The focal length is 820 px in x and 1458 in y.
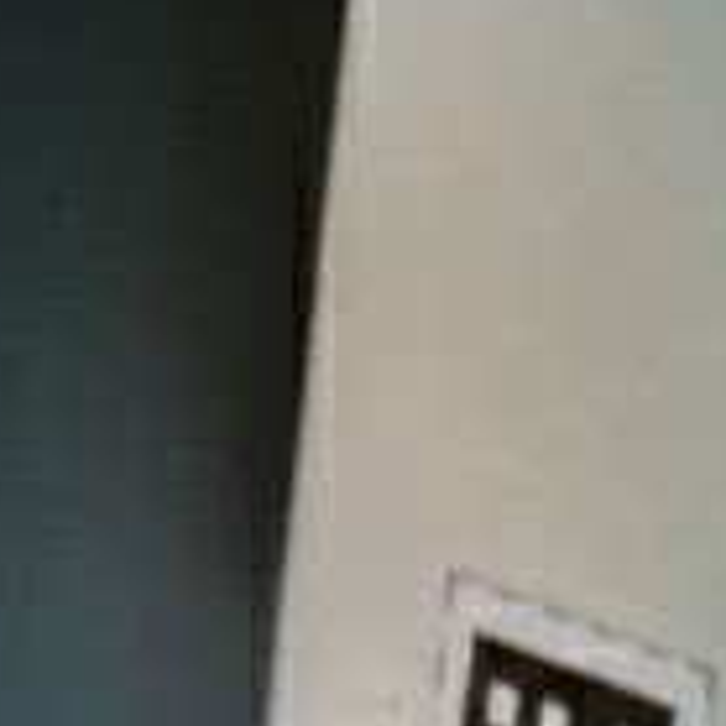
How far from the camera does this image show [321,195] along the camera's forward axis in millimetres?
109

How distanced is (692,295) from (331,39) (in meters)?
0.05

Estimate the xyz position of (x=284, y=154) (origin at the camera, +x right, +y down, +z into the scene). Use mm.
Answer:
(-10, -15, 110)

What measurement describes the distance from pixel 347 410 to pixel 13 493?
2.34 inches

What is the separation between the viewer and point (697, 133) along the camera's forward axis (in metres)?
0.07

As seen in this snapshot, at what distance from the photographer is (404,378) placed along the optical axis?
3.12 inches

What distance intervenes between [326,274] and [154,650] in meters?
0.05

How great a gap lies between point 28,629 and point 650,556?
3.34 inches

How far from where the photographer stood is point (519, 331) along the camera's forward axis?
0.08 meters

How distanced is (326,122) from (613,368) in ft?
0.15

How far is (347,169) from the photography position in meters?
0.08

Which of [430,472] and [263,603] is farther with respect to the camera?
[263,603]

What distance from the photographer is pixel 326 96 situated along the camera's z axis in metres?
0.11

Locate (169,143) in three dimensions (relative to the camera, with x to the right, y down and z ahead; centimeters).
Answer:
(-2.5, -1.6, 11.2)

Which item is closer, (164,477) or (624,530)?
(624,530)

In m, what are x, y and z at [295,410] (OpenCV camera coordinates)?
(-0.009, 0.004, 0.112)

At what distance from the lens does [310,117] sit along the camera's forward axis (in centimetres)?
10.9

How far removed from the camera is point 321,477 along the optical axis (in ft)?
0.27

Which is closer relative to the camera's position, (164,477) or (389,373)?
(389,373)

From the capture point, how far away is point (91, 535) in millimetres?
116
